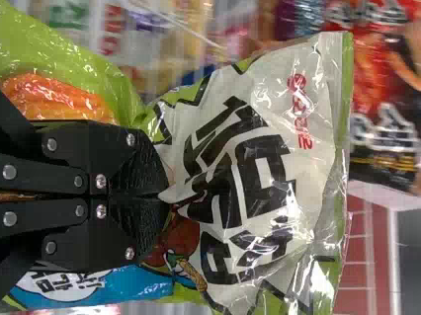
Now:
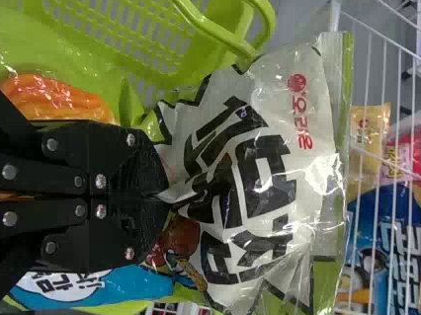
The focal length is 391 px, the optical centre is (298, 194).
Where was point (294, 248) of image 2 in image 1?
moved
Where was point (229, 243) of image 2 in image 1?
moved
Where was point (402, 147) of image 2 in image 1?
[229, 37]
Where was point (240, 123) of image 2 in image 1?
moved
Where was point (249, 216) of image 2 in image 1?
moved
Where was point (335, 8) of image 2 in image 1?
out of view
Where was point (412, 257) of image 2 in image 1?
hidden
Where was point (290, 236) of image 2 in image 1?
moved
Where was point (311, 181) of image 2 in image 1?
moved
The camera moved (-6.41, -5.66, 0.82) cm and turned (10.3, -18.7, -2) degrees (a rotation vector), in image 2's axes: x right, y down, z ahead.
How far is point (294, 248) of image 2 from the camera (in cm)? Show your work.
Match in image 1: it moved, so can't triangulate
Depth ~ 17.0 cm
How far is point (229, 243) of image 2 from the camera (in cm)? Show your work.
Match in image 1: it moved, so can't triangulate
Depth ~ 16.3 cm
